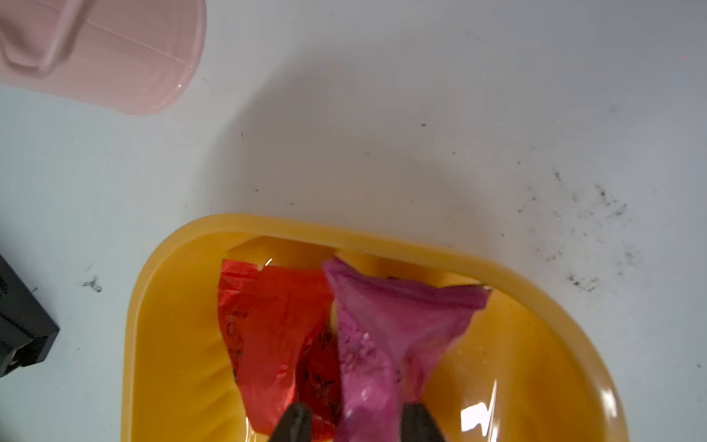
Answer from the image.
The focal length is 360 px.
**What's the distance to the surface at x=598, y=114 from the camera position? Roughly is fine.**
14 centimetres

**Okay, the surface at x=370, y=85 versus the surface at x=17, y=190: which one's closer to the camera?**
the surface at x=370, y=85

**Give me the range from the camera to the surface at x=432, y=158. Roughly is fine.**
16 centimetres

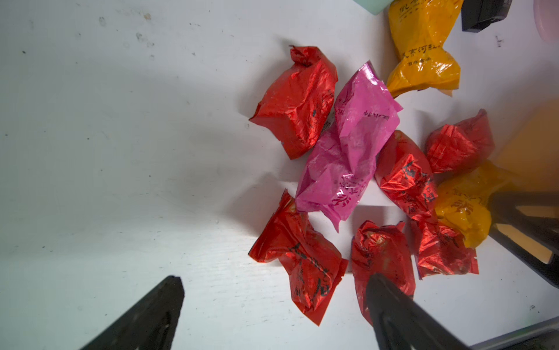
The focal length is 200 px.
**What's the distance to the surface at x=384, y=236 from the camera position? Roughly is fine.**
17 centimetres

**Give me the range from the camera to the surface at x=240, y=199. Roughly is fine.**
16 centimetres

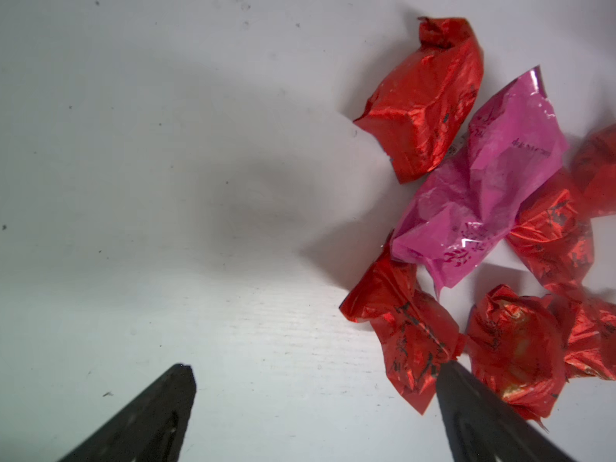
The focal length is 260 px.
**What's the distance to the surface at x=456, y=29 from the camera position? Roughly is fine.**
13 centimetres

**Give me the range from the camera to the surface at x=49, y=123. Roughly is fine.**
13 centimetres

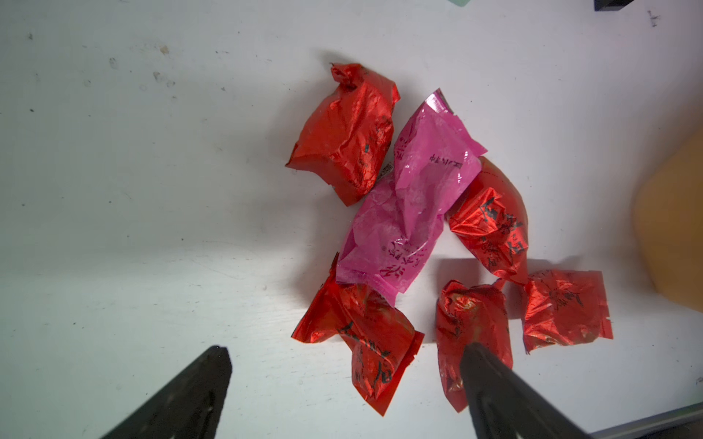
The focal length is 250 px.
**What's the distance to the surface at x=555, y=27 from the camera position? Roughly is fine.**
21 centimetres

**Give me the range from the camera to the surface at x=244, y=419. Roughly is fine.**
17 centimetres

